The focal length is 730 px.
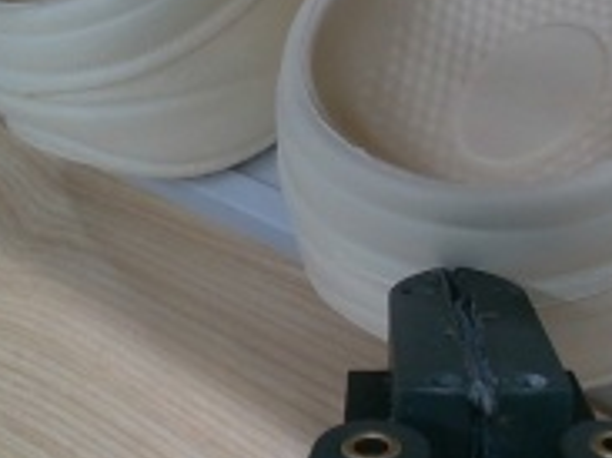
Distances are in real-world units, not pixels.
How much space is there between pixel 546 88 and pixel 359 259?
5.6 centimetres

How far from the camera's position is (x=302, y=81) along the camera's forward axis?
0.387ft

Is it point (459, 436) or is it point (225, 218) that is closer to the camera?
point (459, 436)

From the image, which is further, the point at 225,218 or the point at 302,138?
the point at 225,218

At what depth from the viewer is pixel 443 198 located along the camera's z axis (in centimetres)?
9.3

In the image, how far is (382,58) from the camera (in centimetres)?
13.8

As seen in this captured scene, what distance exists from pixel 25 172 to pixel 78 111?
0.222 feet

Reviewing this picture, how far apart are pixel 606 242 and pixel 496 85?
51 mm

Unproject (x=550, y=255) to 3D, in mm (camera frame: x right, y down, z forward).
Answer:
(30, 3, 87)

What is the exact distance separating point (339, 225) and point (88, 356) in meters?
0.09

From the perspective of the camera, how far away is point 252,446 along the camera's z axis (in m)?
0.15

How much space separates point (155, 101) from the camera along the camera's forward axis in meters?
0.16

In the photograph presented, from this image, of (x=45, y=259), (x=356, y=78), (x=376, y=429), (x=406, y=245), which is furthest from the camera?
(x=45, y=259)

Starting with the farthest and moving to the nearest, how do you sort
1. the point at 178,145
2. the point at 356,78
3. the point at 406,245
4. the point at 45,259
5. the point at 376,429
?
the point at 45,259 → the point at 178,145 → the point at 356,78 → the point at 406,245 → the point at 376,429

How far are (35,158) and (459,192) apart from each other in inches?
6.39

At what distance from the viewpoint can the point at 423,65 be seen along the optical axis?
0.465 ft

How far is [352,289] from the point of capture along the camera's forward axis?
0.12m

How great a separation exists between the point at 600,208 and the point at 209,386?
0.10 metres

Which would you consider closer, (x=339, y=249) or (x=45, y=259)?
(x=339, y=249)

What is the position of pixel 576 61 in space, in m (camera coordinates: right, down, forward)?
(0.053, -0.033, 0.140)

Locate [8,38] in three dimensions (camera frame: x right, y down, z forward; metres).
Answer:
(-0.057, -0.037, 0.152)

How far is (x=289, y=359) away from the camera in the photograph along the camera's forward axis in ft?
0.53

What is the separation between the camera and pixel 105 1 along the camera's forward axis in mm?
144
